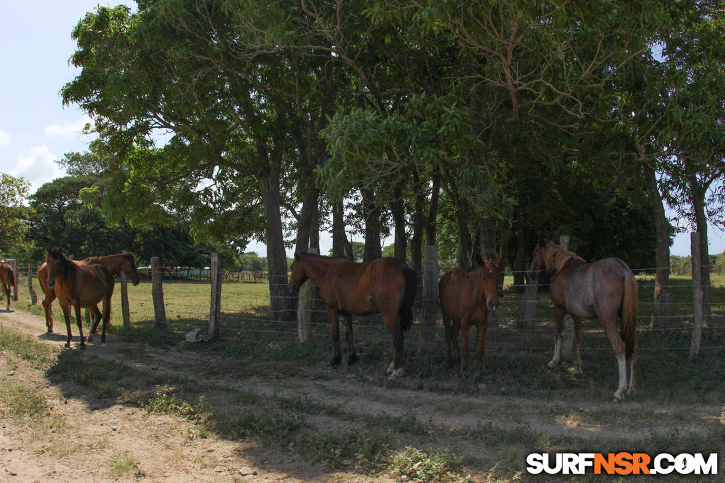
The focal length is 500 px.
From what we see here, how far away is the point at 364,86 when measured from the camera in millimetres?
11898

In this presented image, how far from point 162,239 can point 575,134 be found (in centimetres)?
4401

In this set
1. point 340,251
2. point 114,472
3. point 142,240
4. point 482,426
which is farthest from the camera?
point 142,240

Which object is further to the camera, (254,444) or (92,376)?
(92,376)

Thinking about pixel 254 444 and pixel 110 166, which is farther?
pixel 110 166

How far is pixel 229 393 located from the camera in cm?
697

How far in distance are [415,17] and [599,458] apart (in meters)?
5.94

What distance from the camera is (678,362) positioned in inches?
339

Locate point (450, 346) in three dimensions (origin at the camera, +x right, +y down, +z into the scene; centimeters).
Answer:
(147, 175, 836)

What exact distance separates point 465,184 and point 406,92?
3899 millimetres

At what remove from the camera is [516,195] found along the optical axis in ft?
62.3

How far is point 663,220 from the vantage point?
500 inches

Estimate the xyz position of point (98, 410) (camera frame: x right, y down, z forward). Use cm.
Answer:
(-334, 214, 633)

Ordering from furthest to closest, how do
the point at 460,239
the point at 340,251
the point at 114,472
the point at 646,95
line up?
the point at 460,239, the point at 340,251, the point at 646,95, the point at 114,472

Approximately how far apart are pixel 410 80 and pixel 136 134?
7915 millimetres

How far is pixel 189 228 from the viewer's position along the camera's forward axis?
17.1m

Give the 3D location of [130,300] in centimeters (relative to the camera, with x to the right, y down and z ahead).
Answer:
(-1042, 266, 2244)

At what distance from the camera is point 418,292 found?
710 inches

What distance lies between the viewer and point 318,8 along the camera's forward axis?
10.5 metres

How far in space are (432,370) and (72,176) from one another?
48.1 m

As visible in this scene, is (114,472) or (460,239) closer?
(114,472)

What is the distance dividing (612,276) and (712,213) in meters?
12.1

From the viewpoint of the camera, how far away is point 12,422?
577cm
